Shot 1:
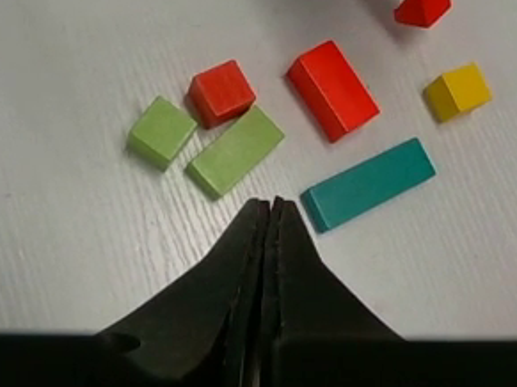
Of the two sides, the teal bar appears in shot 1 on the right.
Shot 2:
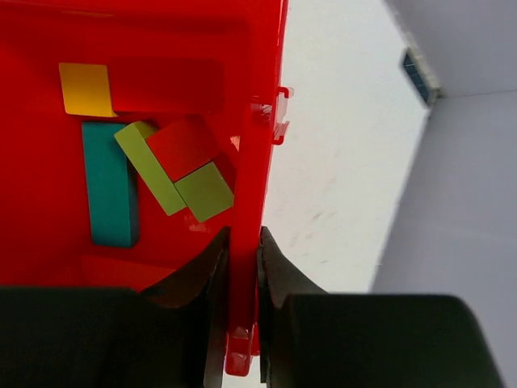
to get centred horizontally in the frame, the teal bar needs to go right.
